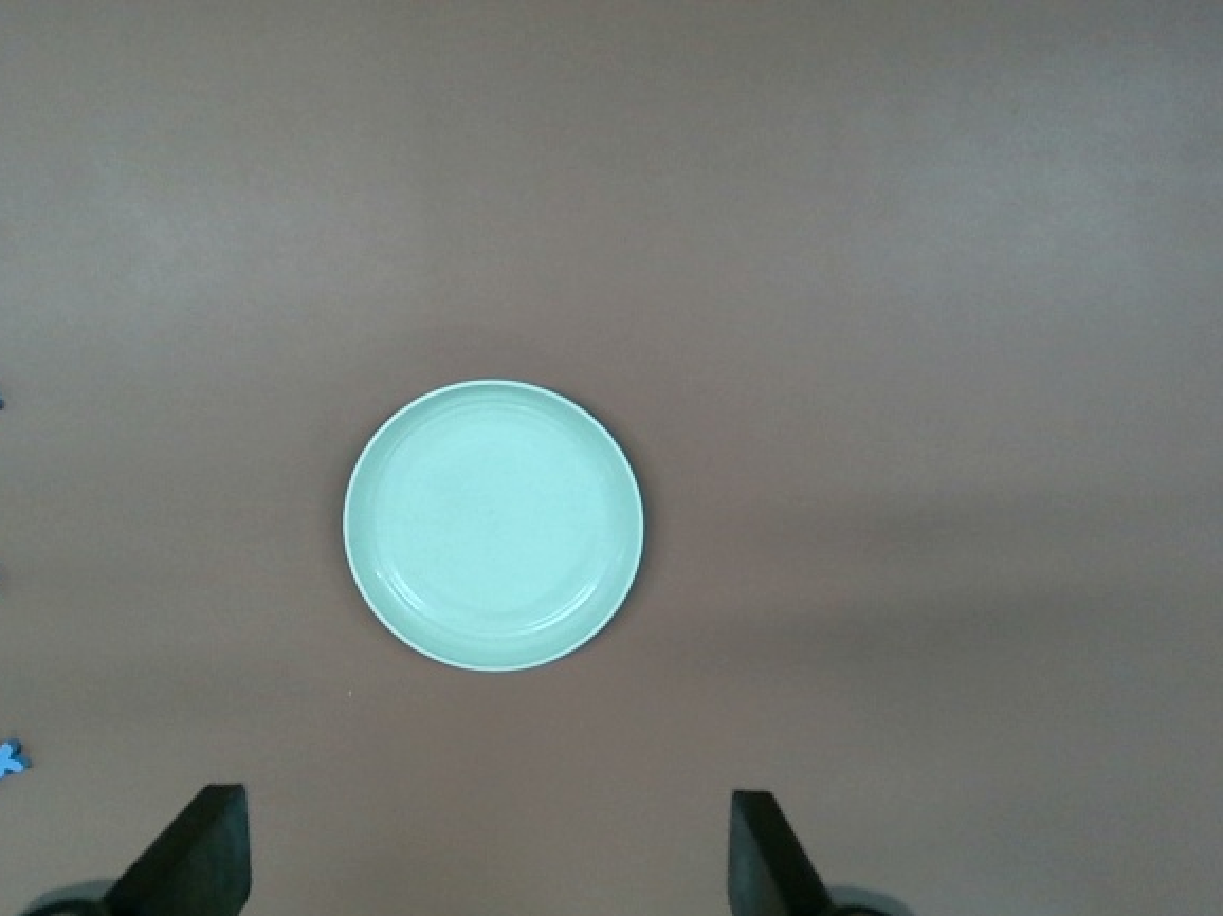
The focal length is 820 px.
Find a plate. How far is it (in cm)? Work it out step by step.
Location: (491, 506)
Edge pixels: (343, 524), (642, 524)
Apparent size = 642 - 343 = 299 px
Actual size ~ 19.9 cm
Depth = focal length * actual size / apparent size = 820 * 19.9 / 299 = 54.6 cm
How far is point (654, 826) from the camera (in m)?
0.61
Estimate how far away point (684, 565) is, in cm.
57.3
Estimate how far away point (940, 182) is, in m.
0.52
